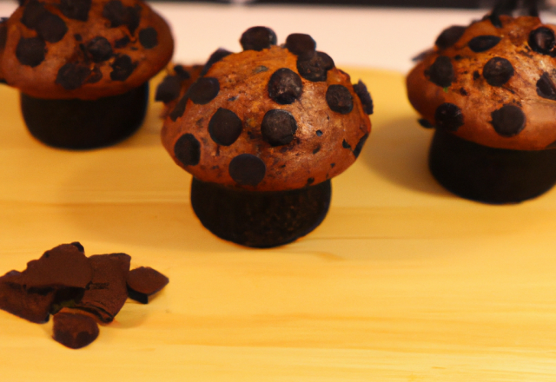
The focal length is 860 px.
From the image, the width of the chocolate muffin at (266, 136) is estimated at 78 millimeters.
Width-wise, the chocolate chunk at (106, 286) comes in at 13 millimeters.
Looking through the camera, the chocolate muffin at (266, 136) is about 298 millimeters away.
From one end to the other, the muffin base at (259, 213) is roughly 51 millimeters.
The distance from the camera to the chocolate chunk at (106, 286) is 302 millimeters.
